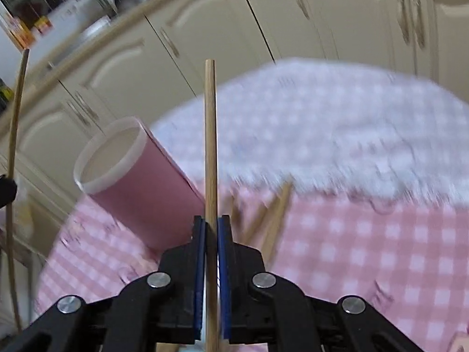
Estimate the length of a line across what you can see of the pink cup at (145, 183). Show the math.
True size: about 7.5 cm
Opposite edges: (112, 216), (172, 158)
Size in the image = sqrt((172 - 112)^2 + (216 - 158)^2) = 83 px
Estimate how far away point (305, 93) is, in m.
0.34
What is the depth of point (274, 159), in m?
0.29
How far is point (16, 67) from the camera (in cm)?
134.3
